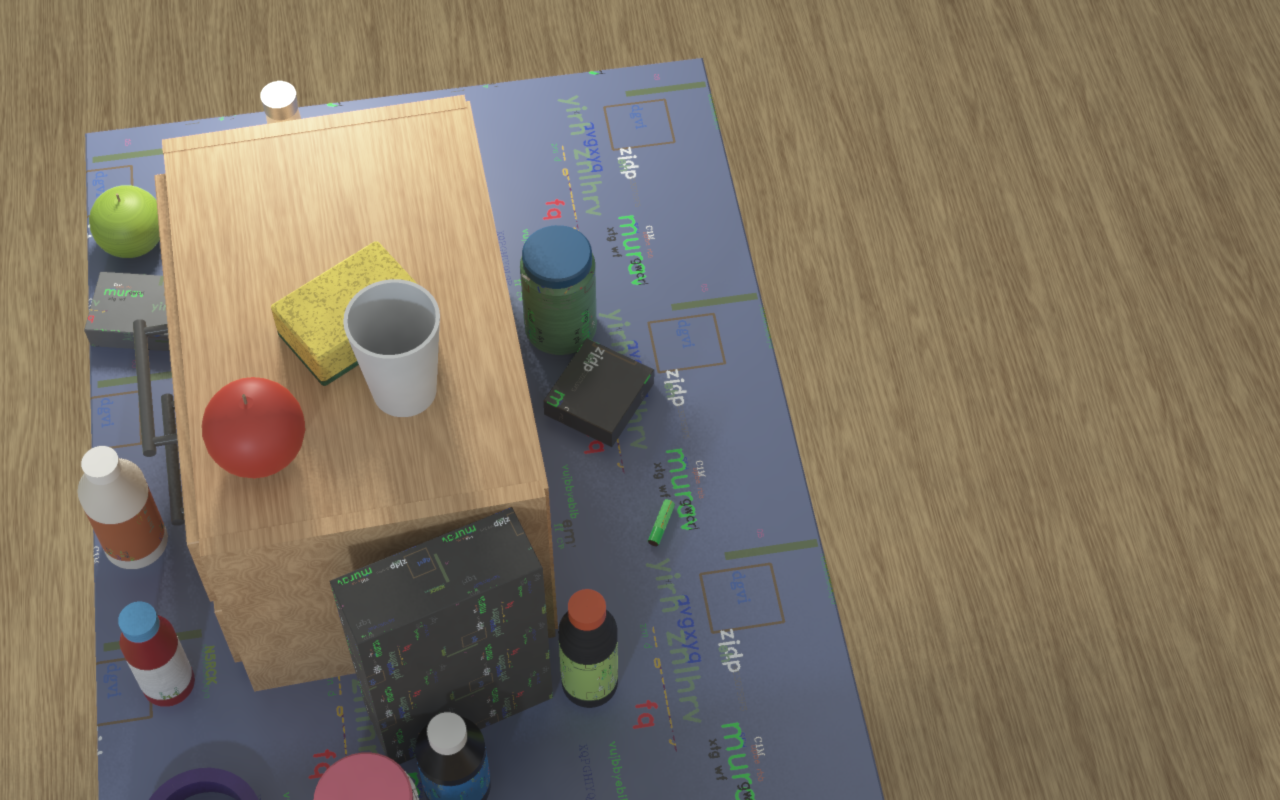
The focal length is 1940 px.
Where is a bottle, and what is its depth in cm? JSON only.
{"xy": [453, 759], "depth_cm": 151.4}
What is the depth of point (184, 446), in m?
1.509
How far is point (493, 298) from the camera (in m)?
1.565
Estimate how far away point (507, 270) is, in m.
1.884
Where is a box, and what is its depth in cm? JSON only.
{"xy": [448, 631], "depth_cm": 145.6}
